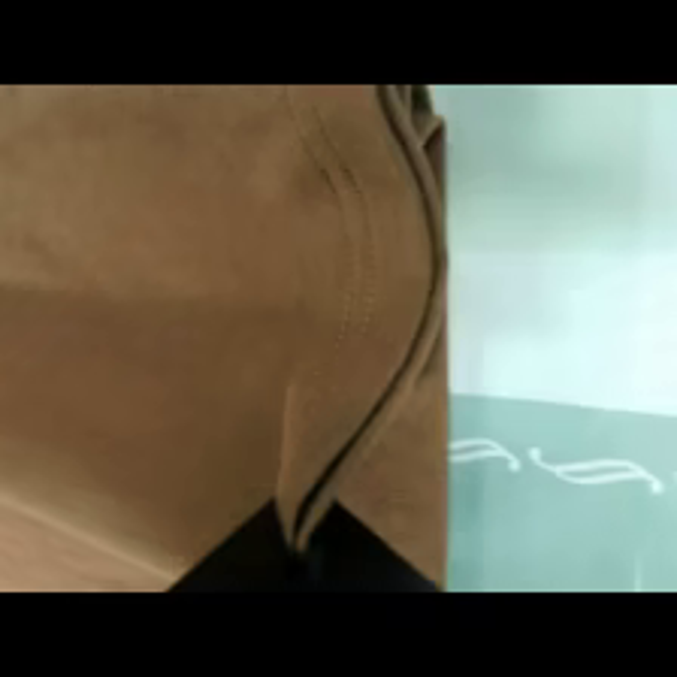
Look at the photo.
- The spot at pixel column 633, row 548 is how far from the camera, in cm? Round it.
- 21 centimeters
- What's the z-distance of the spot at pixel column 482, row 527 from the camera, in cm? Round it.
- 23 centimeters
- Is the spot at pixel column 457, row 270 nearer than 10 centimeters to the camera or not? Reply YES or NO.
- NO
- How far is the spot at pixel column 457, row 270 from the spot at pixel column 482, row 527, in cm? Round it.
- 9 centimeters
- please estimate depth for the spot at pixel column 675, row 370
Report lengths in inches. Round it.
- 7 inches
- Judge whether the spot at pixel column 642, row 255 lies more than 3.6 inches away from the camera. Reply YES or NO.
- YES
